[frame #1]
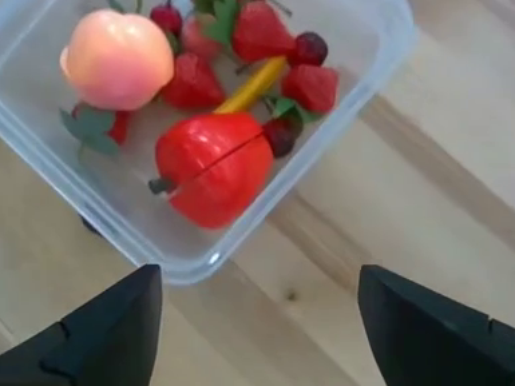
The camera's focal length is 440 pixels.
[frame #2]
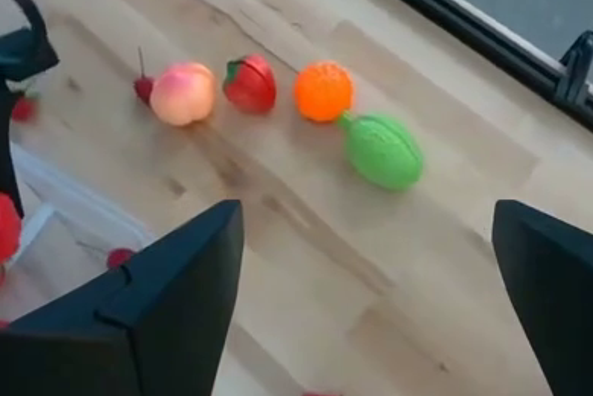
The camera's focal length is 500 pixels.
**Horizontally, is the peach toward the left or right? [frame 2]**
left

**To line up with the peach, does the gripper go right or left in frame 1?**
left

